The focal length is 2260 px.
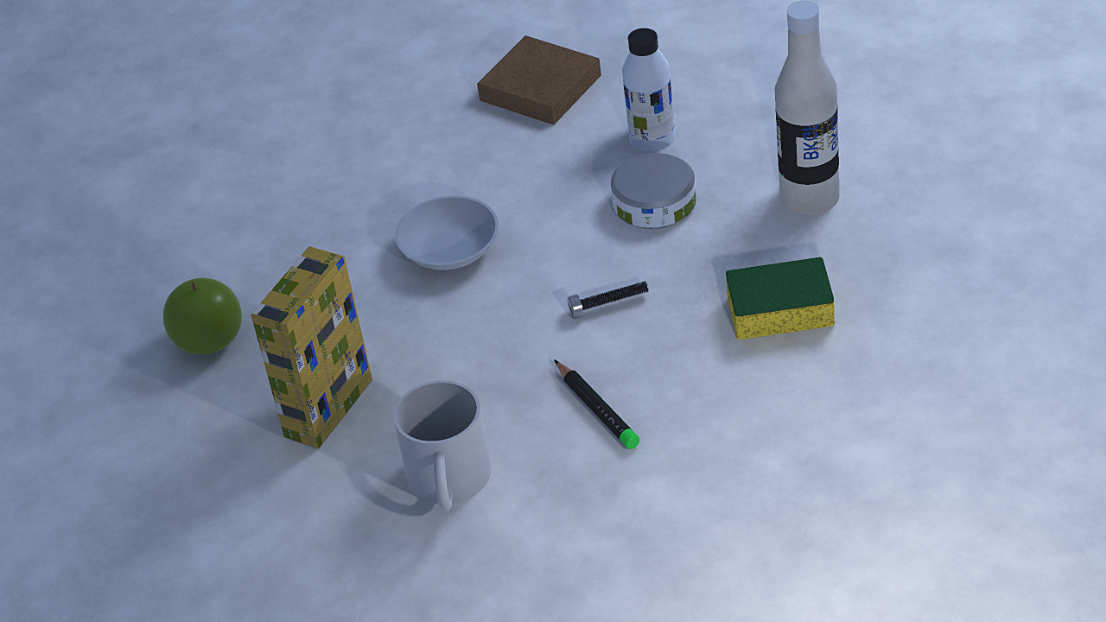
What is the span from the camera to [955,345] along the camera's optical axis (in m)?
2.114

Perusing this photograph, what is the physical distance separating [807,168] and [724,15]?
1.171 feet

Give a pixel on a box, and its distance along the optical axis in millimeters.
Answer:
(313, 346), 2044 millimeters

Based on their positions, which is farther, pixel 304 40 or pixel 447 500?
pixel 304 40

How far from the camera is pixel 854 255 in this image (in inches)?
87.31

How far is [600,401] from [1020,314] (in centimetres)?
40.7

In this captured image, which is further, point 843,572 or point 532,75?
point 532,75

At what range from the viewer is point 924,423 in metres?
2.047

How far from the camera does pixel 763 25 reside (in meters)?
2.503

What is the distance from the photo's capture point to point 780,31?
249.1cm

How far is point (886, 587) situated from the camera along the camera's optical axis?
1915mm

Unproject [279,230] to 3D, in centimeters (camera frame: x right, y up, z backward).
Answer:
(-28.2, 8.3, -233.7)

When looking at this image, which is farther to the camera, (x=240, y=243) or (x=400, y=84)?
(x=400, y=84)

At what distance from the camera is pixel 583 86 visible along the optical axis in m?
2.441

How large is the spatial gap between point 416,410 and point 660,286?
0.306 metres

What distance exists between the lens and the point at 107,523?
6.772 ft

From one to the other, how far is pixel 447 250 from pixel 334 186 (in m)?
0.172

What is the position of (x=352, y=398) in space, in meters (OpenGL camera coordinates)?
(-0.189, -0.083, -2.136)
